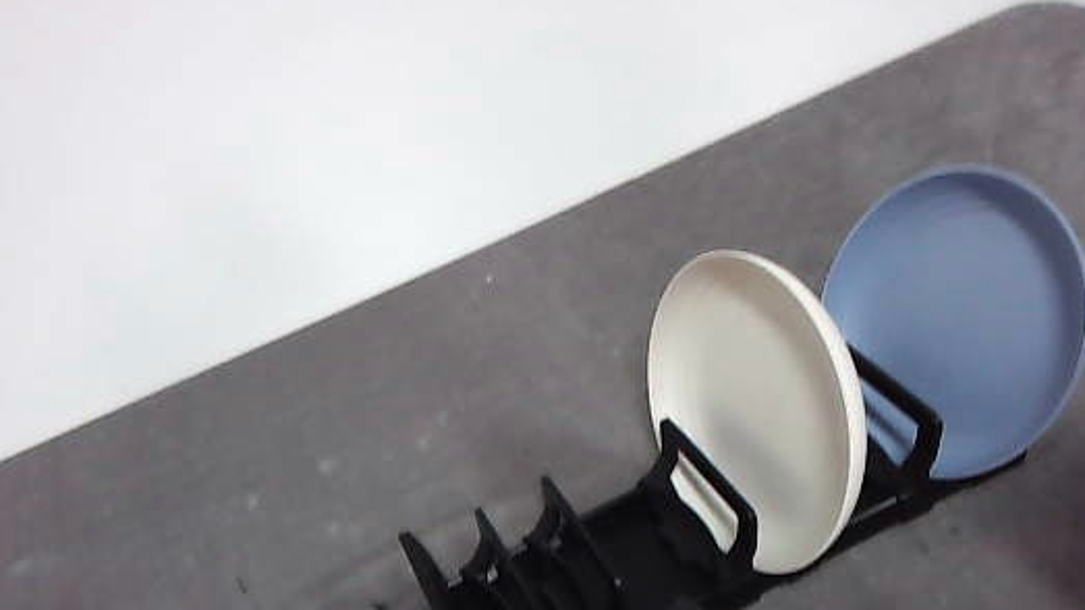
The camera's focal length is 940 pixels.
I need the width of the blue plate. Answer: About 149 millimetres
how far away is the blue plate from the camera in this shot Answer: About 613 millimetres
